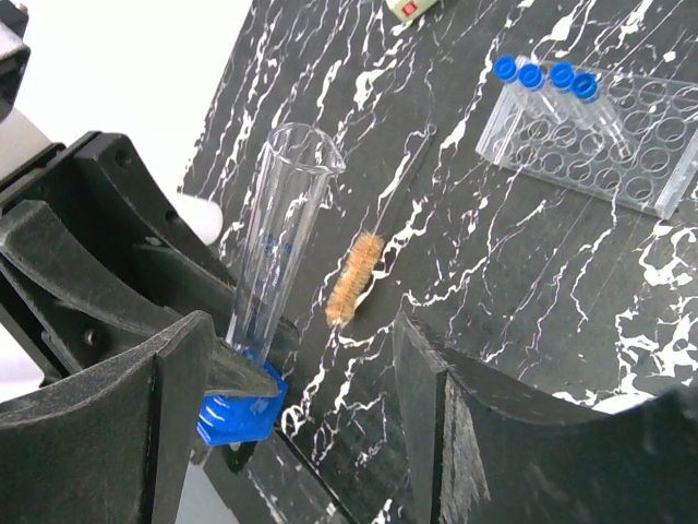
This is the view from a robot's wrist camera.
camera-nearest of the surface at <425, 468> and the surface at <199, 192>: The surface at <425, 468>.
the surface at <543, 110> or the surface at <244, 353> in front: The surface at <244, 353>.
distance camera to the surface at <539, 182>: 369 mm.
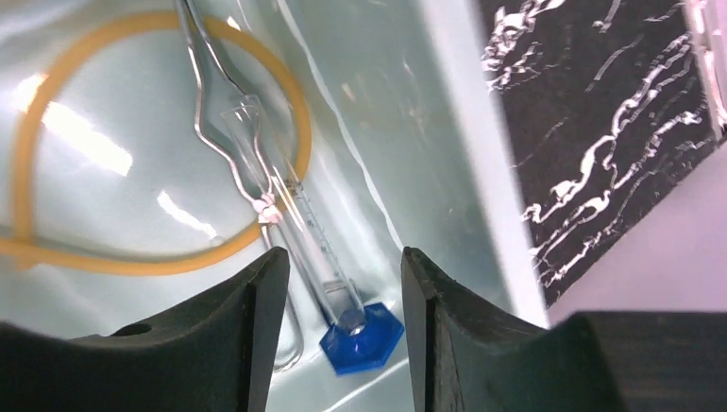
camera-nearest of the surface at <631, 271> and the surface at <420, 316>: The surface at <420, 316>.
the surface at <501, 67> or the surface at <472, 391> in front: The surface at <472, 391>.
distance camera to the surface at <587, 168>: 321 mm.
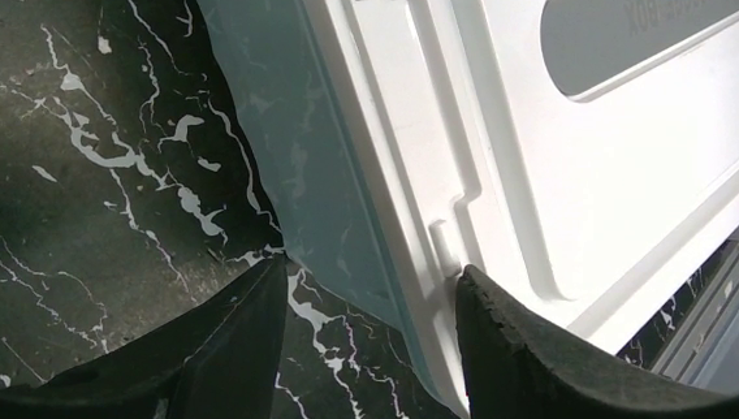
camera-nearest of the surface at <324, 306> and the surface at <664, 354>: The surface at <324, 306>.
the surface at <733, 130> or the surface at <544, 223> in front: The surface at <544, 223>.
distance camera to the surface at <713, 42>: 230 mm.
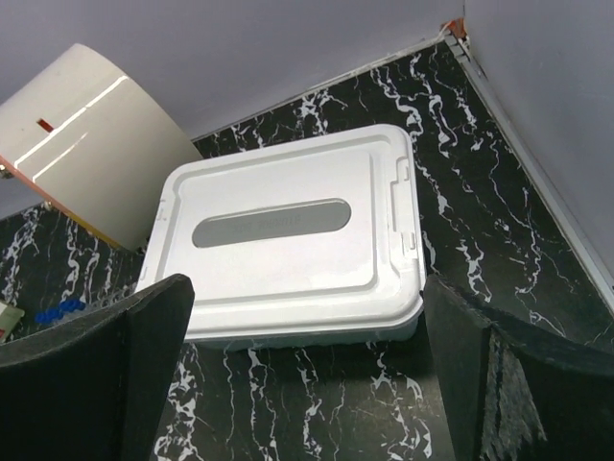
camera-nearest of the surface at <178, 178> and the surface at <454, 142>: The surface at <178, 178>.
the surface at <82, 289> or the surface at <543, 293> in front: The surface at <543, 293>.
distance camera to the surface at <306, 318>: 351 mm.
